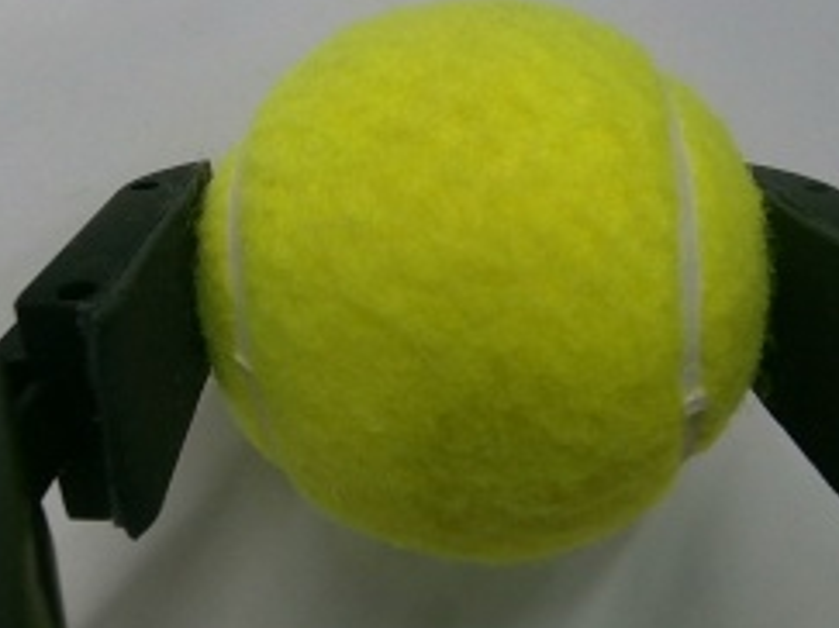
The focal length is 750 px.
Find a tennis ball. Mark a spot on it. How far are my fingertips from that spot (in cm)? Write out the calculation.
Where the fingertips would meet: pixel (454, 247), depth ≈ 10.8 cm
Tennis ball: pixel (485, 253), depth ≈ 5.6 cm
Ahead = object depth - fingertip depth = 5.6 - 10.8 = -5.2 cm
Right of the fingertips ≈ 0.0 cm
Down from the fingertips ≈ 0.3 cm
Total distance = √(ahead² + right² + down²) = √((-5.2)² + 0.0² + 0.3²) = 5.2 cm
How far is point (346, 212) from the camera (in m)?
0.058
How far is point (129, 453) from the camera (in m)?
0.076
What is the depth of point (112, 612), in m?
0.101
